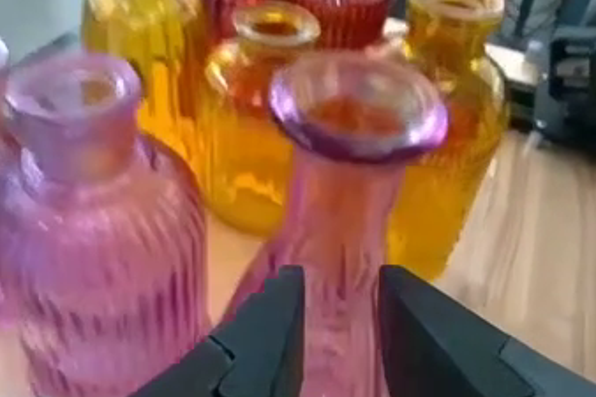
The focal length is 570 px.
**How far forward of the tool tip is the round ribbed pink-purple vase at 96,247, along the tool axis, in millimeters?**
Estimated 30mm.

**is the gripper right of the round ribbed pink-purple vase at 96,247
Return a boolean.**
true

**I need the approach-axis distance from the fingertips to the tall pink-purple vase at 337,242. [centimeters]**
1.3cm in the pointing direction.

